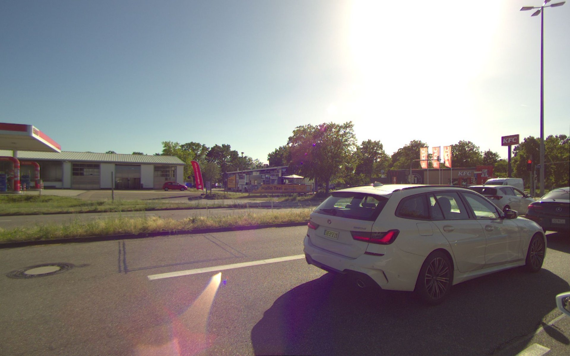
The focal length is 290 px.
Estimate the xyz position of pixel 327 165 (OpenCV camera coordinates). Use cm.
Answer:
(429, -152, 3152)

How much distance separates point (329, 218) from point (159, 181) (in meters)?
55.0

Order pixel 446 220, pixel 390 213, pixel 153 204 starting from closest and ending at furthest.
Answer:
1. pixel 390 213
2. pixel 446 220
3. pixel 153 204

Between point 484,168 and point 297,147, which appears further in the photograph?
point 484,168

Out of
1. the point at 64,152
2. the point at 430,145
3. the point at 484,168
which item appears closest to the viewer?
the point at 64,152

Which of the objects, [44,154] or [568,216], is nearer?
[568,216]

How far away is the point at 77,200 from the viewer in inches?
836

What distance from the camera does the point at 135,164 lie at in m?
51.6

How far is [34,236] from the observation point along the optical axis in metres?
6.67

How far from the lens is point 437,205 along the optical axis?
3867 millimetres

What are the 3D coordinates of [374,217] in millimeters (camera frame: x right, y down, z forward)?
(979, 397, 3286)

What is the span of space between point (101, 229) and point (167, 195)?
2323cm

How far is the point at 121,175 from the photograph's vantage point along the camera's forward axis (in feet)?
165

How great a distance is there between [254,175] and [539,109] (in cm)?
3930

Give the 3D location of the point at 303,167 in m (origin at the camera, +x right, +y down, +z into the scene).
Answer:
(1.79, -1.35, 32.84)

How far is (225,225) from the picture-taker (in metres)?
8.87

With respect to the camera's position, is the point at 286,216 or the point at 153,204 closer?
the point at 286,216

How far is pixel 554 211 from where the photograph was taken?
303 inches

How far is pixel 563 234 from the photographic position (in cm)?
831

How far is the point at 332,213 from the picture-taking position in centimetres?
386

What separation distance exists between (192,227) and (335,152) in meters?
24.8

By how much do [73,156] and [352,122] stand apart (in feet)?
145

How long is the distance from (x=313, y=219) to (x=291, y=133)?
29810mm
